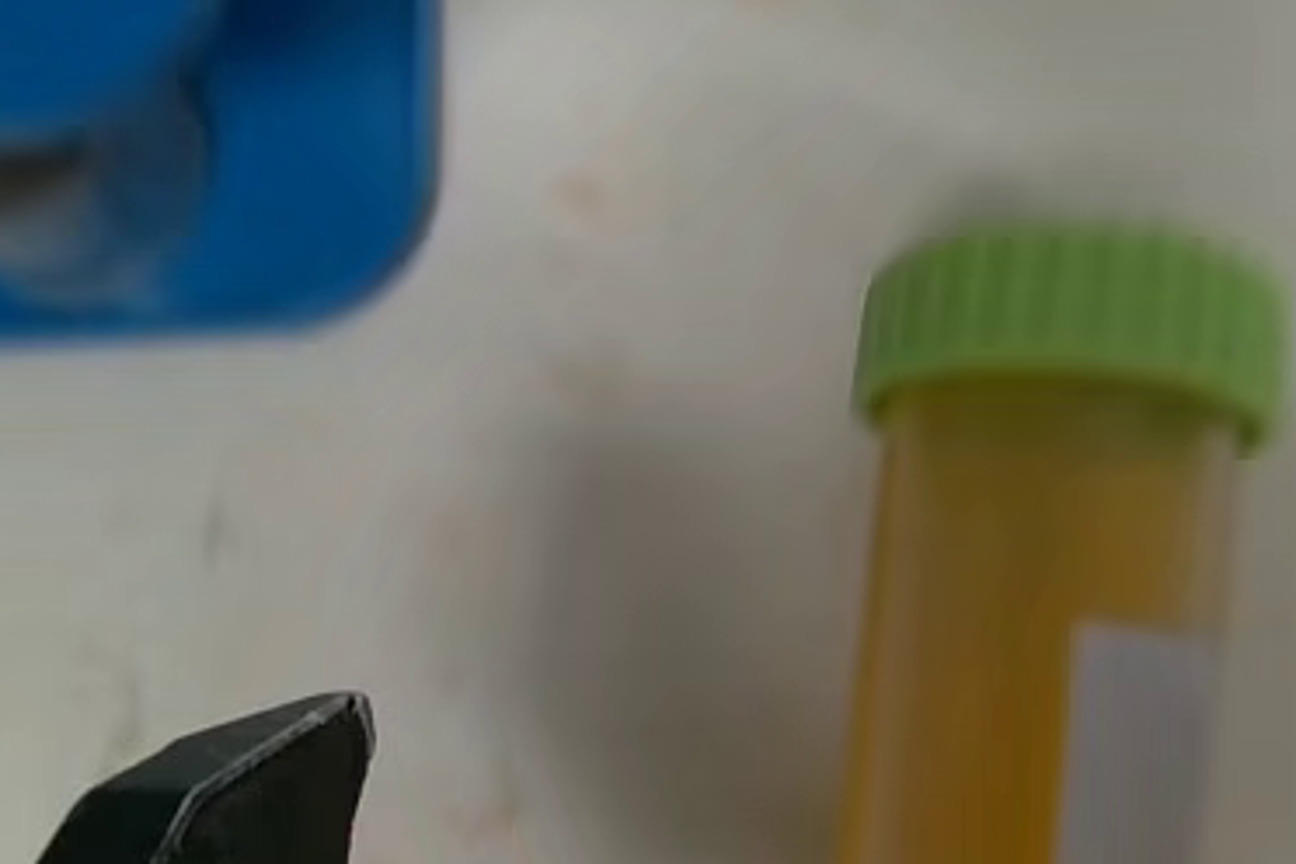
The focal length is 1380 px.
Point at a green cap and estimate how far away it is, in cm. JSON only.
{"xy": [1074, 325], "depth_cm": 10.7}
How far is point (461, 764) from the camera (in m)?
0.135
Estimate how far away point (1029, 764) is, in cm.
10.7
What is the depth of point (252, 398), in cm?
14.1
